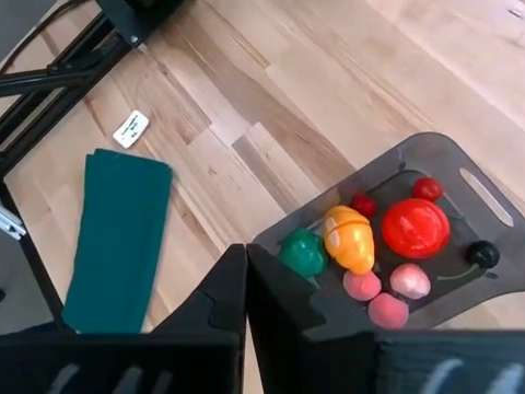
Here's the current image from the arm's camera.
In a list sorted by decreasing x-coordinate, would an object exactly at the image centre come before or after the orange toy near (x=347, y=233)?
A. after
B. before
A.
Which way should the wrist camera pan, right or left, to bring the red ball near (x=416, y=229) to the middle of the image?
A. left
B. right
B.
